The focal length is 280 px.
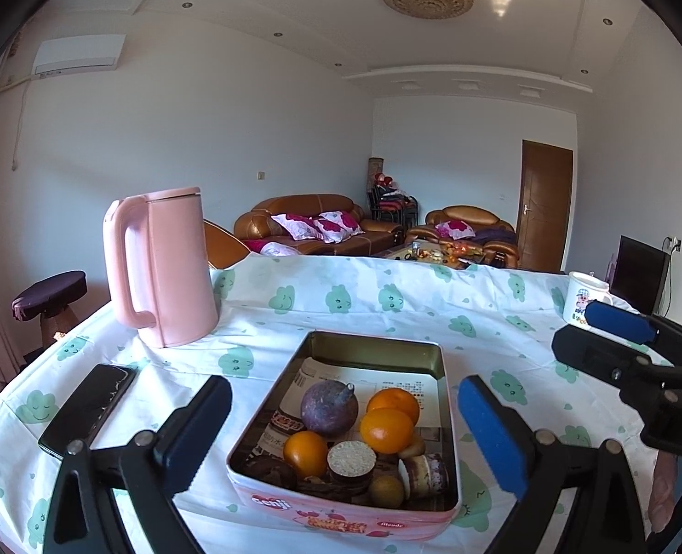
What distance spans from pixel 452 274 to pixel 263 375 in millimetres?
393

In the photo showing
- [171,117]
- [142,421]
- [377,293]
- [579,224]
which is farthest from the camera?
[579,224]

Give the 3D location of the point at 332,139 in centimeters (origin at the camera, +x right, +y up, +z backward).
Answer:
(-12.9, 199.7, -371.9)

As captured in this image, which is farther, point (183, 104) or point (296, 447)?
point (183, 104)

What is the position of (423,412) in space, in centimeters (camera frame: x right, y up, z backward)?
(8.1, -13.1, -24.3)

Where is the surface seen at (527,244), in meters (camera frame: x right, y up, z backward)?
(2.900, 0.559, -3.674)

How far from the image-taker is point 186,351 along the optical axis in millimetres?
326

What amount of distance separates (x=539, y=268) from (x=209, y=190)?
458.2 centimetres

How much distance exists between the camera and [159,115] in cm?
172.3

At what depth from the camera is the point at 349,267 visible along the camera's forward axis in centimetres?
52.5

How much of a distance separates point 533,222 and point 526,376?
14.360ft

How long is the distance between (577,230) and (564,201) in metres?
0.506

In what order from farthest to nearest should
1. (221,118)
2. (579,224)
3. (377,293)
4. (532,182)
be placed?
(532,182), (579,224), (221,118), (377,293)

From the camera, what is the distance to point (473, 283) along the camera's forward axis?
1.644 ft

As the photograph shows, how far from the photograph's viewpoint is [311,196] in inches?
131.18

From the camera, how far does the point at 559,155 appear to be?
304.8cm

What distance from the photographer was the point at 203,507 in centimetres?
13.2

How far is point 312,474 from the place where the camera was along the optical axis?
6.30 inches

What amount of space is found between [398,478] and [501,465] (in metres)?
0.144

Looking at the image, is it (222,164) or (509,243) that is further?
(509,243)

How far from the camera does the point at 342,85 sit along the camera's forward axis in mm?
3617

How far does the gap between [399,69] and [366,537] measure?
4456 millimetres

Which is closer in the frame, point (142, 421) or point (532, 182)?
point (142, 421)
